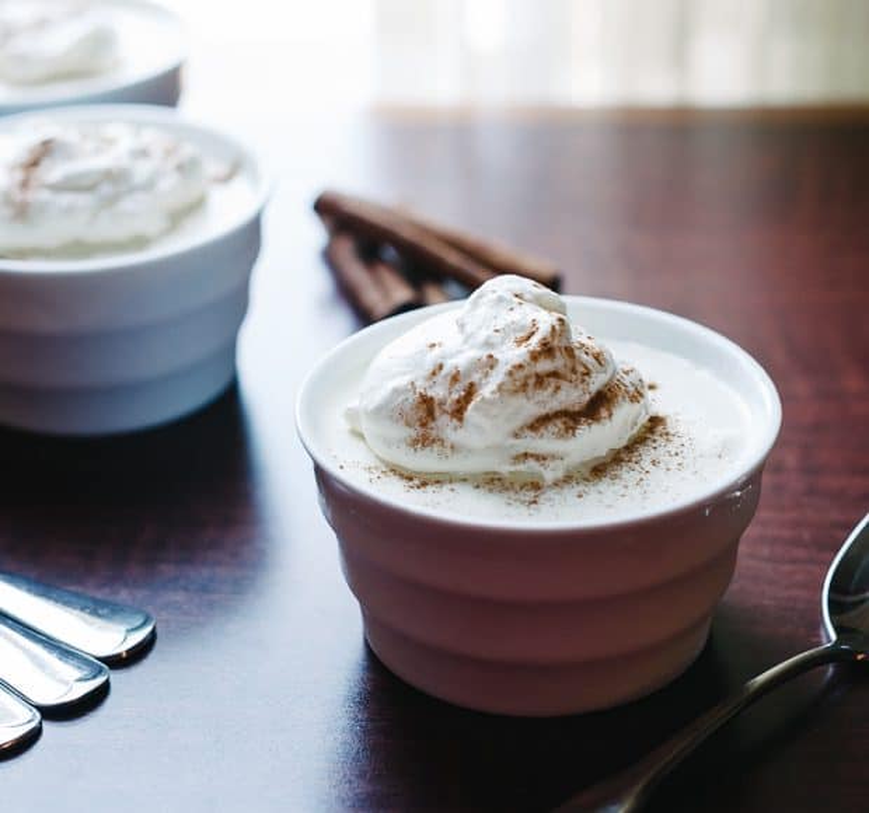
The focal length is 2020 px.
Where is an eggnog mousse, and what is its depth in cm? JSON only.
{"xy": [531, 418], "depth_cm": 38.9}
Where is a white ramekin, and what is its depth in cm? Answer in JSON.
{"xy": [541, 571], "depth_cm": 36.9}
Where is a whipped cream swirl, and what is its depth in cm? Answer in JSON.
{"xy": [499, 390], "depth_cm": 38.8}
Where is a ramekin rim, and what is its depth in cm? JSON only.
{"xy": [559, 526], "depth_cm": 36.3}
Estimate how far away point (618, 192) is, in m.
0.630
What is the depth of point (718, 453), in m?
0.397
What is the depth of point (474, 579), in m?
0.372
